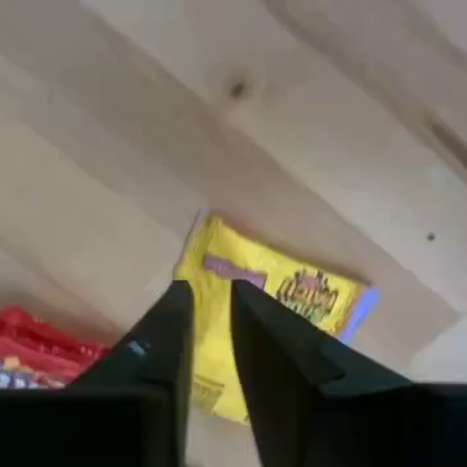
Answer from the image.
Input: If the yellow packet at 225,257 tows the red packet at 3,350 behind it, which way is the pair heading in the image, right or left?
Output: right
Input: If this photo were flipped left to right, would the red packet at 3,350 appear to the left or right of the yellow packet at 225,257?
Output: right
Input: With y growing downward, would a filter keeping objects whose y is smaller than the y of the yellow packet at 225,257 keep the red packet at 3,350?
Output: no
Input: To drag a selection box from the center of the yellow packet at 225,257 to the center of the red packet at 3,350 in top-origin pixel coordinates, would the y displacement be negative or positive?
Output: positive
